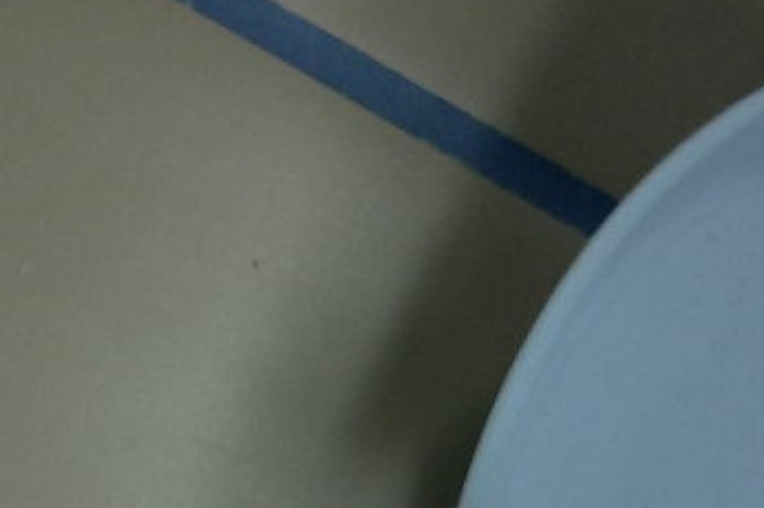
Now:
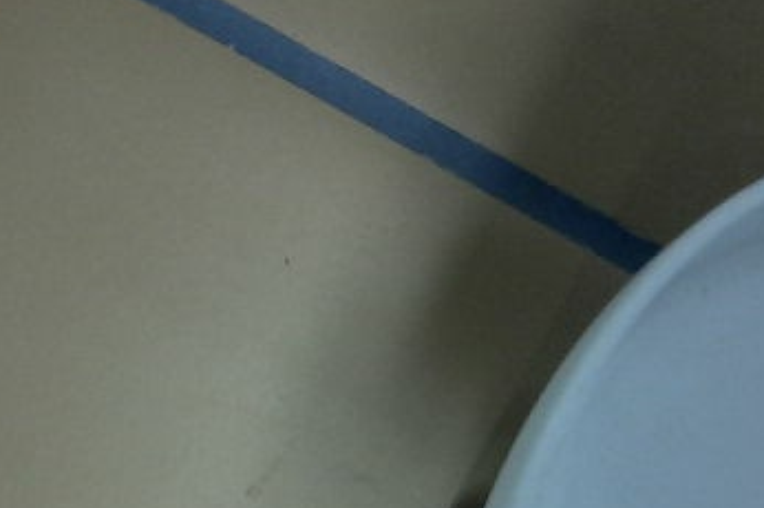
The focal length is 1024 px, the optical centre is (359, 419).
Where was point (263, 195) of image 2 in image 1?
[226, 184]
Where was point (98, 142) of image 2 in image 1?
[26, 118]
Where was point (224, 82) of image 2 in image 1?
[178, 47]
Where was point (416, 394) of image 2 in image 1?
[408, 424]
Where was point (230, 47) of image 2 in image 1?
[186, 3]
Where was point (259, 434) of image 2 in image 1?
[221, 470]
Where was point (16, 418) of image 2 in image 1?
out of view
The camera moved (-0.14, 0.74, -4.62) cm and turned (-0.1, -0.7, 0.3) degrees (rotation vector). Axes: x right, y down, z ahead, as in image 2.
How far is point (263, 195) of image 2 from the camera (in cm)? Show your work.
In image 1: (226, 184)
Lens distortion: small
Without the rotation = (226, 184) rotated by (0.1, 0.7, -0.3) degrees = (237, 183)
Shift in x = 237 - 263 = -26 px
Pixels from centre = 237 - 359 = -122 px
Depth = (focal length · move right - pixels from centre · move ahead) / shift = (1024 · (-0.14) - (-122) · (-4.62)) / (-26) = (-143.36 - 563.64) / (-26) = -707 / (-26) = 27.2 cm
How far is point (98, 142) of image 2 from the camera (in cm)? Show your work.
In image 1: (26, 118)
Lens distortion: small
Without the rotation = (26, 118) rotated by (0.1, 0.7, -0.3) degrees = (38, 119)
Shift in x = 38 - 98 = -60 px
Pixels from centre = 38 - 359 = -321 px
Depth = (focal length · move right - pixels from centre · move ahead) / shift = (1024 · (-0.14) - (-321) · (-4.62)) / (-60) = (-143.36 - 1483.02) / (-60) = -1626.38 / (-60) = 27.1 cm
